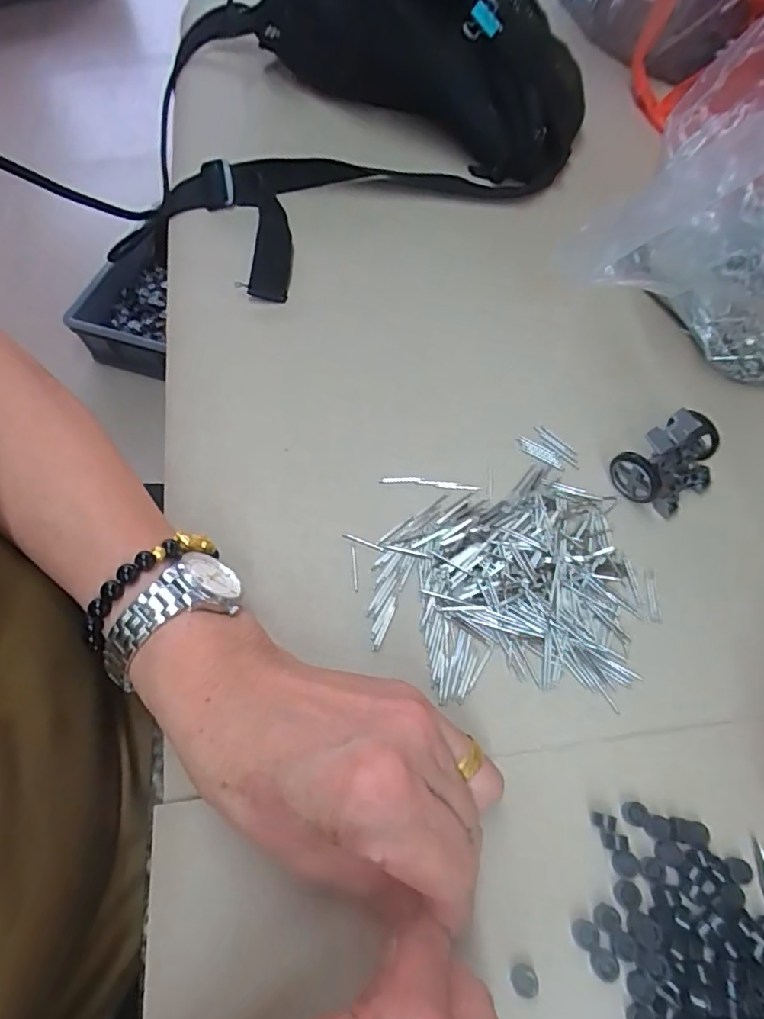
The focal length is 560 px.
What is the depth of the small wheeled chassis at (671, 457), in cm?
27.8
